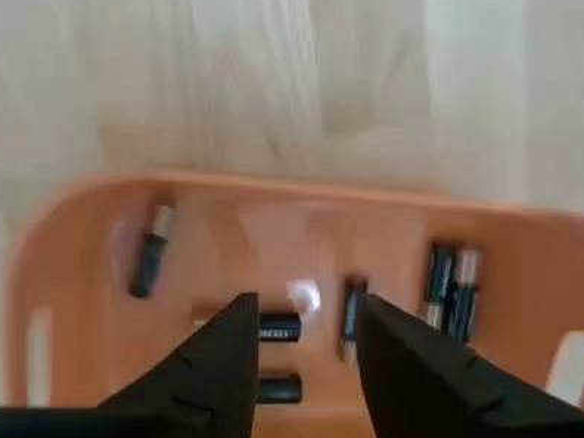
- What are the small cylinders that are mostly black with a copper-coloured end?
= They are batteries.
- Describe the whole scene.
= A camera looks down past two black gripper fingers at an orange container on a pale wooden surface. Several black and copper-coloured batteries are scattered inside, with a pair side by side on the right. The picture is somewhat blurry.
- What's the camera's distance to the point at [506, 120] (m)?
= 0.214
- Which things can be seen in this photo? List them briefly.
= Batteries, an orange bin, a wooden surface, black gripper fingers
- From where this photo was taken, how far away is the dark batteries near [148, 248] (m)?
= 0.196
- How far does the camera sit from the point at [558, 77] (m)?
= 0.213
